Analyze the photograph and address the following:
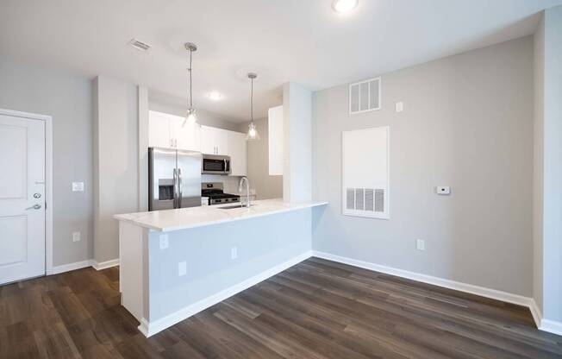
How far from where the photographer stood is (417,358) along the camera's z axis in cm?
177

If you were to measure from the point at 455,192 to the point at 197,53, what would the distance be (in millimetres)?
3271

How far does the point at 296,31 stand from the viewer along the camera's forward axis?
2.34 m

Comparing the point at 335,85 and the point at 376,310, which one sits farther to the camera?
the point at 335,85

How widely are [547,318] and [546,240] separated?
2.15 feet

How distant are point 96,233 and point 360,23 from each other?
13.4 feet

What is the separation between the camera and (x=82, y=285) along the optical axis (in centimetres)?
290

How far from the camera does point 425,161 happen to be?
299 centimetres

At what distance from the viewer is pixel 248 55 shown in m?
2.79

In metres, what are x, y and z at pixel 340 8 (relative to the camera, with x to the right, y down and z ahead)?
(0.48, -1.38, 2.00)

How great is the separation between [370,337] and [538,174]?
6.80ft

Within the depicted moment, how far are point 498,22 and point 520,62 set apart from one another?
1.78ft

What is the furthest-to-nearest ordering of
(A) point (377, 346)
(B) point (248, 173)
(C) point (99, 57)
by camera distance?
(B) point (248, 173) > (C) point (99, 57) > (A) point (377, 346)

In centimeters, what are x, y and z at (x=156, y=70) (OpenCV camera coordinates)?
(-159, -139, 316)

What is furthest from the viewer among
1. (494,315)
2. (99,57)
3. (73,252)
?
(73,252)

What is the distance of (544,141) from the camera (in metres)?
2.07

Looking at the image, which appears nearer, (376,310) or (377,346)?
(377,346)

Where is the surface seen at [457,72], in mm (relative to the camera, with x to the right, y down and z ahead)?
(1982, -1207, 2781)

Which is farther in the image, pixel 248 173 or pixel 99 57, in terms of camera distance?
pixel 248 173

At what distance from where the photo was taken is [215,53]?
2729 mm

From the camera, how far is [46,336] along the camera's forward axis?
2004 mm

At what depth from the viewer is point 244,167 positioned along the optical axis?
5836 millimetres

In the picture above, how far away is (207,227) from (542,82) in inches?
129
